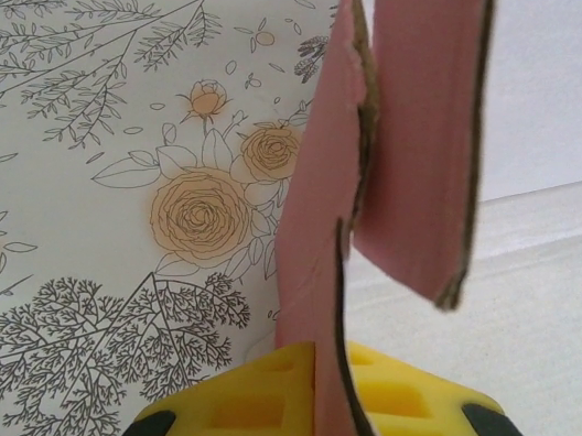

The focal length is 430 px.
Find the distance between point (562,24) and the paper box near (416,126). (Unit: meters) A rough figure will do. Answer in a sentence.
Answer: They're about 0.11 m apart.
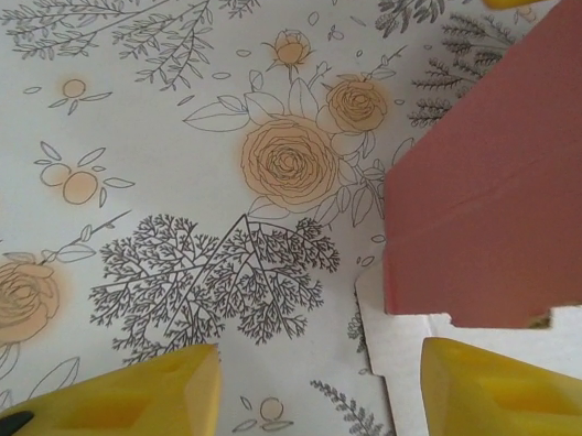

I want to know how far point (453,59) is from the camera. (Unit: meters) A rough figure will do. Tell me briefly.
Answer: Estimated at 0.20 m.
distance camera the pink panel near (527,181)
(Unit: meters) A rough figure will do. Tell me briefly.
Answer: Approximately 0.09 m.
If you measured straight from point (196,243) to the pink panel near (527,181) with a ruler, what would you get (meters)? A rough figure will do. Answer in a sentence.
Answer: It's about 0.11 m.
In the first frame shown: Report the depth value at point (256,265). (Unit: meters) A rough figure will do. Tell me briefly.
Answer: 0.17 m or so.
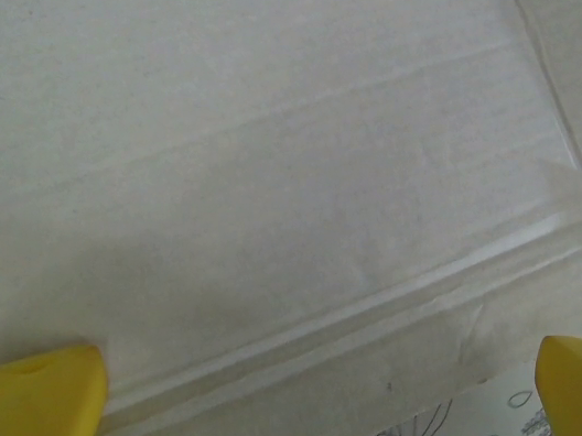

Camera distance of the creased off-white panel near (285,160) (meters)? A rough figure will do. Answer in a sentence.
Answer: The depth is 0.11 m.
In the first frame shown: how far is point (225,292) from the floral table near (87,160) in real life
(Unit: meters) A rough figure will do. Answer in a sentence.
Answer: I get 0.08 m.
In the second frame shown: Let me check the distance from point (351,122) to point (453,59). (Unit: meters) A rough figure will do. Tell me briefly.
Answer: About 0.07 m.
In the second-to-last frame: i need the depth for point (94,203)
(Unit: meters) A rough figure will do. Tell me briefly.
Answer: Looks like 0.16 m.
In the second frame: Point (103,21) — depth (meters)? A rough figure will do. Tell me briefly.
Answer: Maybe 0.18 m.
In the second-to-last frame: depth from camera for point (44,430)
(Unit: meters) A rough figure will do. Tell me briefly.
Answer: Estimated at 0.06 m.
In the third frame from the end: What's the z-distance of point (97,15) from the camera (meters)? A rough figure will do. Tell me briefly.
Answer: Approximately 0.20 m.
